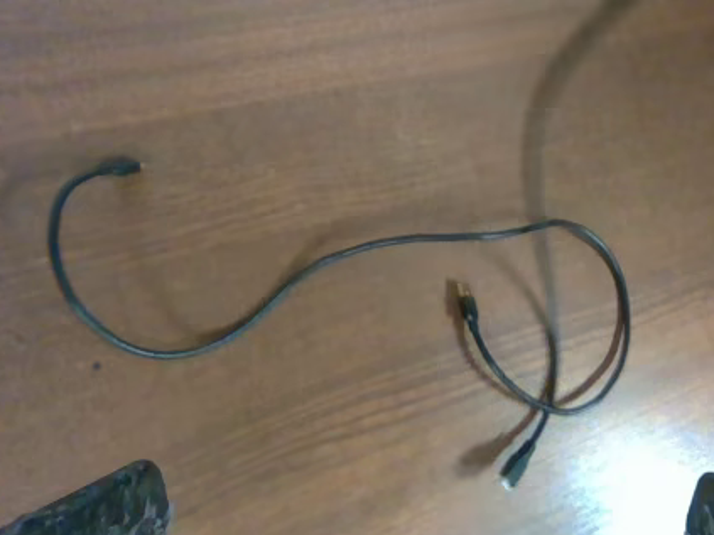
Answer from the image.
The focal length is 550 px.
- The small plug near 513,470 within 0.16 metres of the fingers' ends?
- no
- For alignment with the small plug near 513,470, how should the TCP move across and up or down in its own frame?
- right: 0.059 metres, then down: 0.234 metres
